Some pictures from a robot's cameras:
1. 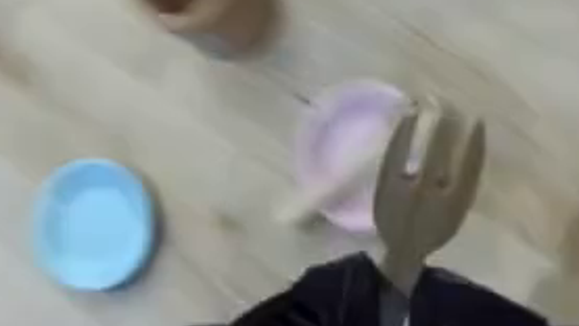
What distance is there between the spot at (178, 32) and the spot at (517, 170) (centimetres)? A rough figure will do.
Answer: about 19 centimetres
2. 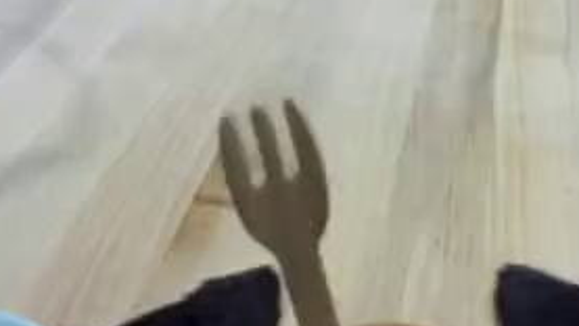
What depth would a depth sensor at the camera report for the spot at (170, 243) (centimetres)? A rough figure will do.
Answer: about 35 centimetres
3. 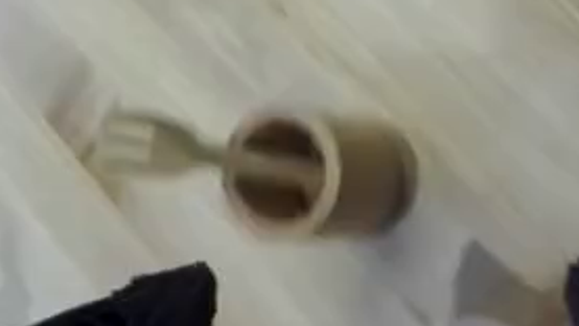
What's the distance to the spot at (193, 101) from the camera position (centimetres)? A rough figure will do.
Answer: about 41 centimetres
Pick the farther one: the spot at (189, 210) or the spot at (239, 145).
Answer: the spot at (189, 210)
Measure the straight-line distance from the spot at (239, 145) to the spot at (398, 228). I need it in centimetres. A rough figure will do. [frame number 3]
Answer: about 8 centimetres
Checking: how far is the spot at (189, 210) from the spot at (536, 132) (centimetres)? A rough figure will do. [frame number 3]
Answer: about 19 centimetres
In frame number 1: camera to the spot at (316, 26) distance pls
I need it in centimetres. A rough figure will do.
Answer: about 45 centimetres
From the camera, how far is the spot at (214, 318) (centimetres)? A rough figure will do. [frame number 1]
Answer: about 45 centimetres
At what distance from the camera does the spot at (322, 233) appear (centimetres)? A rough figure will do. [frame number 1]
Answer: about 43 centimetres
